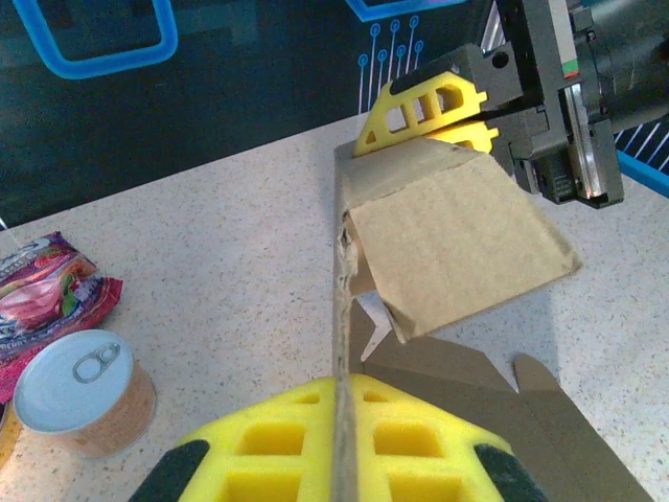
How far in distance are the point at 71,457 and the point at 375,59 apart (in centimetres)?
60.0

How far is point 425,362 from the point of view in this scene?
14.15 inches

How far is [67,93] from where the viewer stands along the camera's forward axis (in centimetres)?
41.4

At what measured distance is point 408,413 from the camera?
0.069m

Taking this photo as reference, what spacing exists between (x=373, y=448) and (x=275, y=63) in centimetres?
54.3

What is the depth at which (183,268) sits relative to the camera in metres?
0.429

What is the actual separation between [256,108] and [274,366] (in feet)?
1.161

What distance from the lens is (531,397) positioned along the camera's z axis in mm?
342

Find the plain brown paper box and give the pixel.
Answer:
[455,246]

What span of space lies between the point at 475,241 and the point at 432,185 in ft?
0.059

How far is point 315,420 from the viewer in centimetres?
6.8

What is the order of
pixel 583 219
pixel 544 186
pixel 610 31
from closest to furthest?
pixel 610 31 → pixel 544 186 → pixel 583 219

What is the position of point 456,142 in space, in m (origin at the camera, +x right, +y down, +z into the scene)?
(0.051, -0.045, 0.171)

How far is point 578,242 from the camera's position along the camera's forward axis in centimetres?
47.6

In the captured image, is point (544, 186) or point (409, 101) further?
point (544, 186)

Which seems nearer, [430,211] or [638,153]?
[430,211]

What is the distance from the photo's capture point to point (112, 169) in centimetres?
48.7

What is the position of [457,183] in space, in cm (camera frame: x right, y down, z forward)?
(2.8, -1.5, 9.4)
